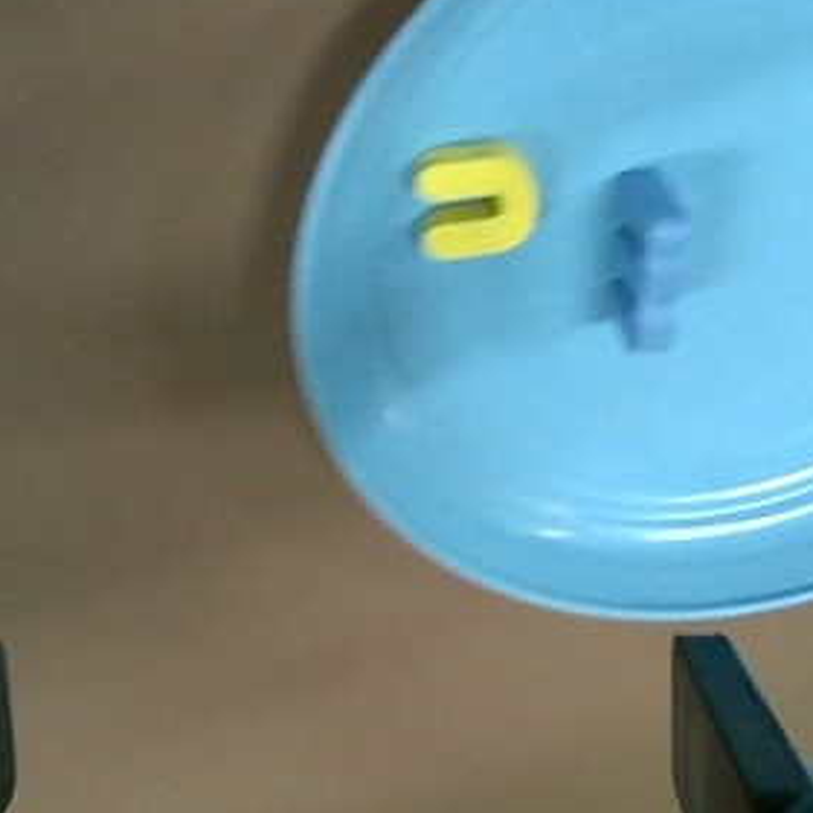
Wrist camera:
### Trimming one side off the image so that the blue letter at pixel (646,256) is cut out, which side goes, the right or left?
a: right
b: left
a

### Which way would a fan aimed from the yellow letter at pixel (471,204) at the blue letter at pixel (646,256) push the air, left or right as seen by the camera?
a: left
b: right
b

